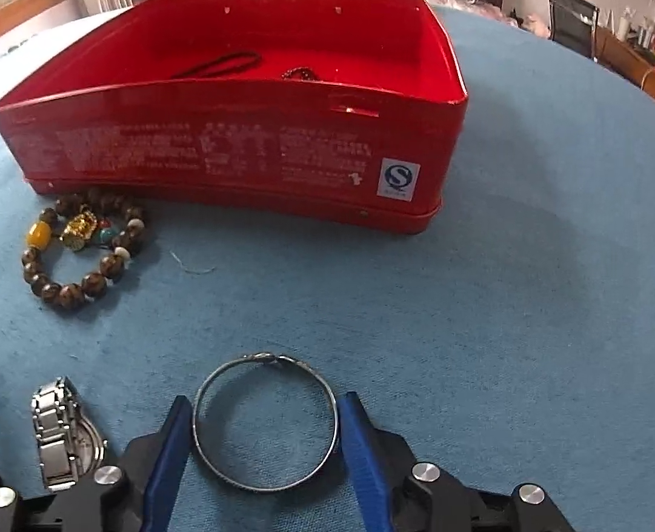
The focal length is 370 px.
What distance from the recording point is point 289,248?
16.2cm

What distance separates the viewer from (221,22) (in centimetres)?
29.1

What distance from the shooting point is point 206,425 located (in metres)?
0.12

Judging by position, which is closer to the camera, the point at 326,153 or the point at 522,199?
the point at 326,153

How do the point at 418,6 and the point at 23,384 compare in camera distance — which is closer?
the point at 23,384

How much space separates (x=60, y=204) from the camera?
0.17 meters

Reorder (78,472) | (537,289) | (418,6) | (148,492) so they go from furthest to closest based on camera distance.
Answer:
(418,6) → (537,289) → (78,472) → (148,492)

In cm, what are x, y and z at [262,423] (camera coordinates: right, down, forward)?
(-2.1, 5.3, 11.7)

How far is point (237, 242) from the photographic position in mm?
163

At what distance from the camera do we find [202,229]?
6.54 inches

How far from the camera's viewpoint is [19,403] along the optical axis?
0.11 m

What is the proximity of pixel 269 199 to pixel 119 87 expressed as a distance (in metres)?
0.09

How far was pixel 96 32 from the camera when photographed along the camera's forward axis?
0.689 feet

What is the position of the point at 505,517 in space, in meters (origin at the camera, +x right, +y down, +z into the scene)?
(0.043, 0.054, 0.063)

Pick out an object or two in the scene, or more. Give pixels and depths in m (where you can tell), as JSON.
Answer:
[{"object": "twisted-wire bangle", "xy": [265, 422]}, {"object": "red tin", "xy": [240, 136], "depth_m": 0.142}, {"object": "metal watch", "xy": [60, 440], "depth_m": 0.092}]

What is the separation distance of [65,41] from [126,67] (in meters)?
0.37

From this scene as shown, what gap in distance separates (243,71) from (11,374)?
0.28 metres

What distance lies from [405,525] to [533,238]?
0.17 m
